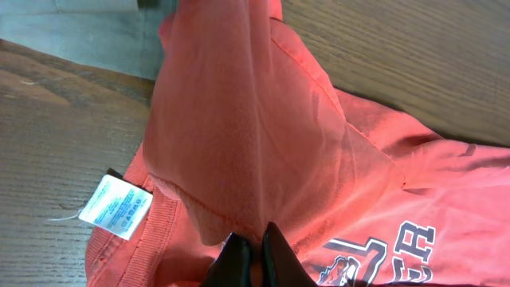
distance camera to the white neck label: 18 centimetres
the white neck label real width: 4 centimetres
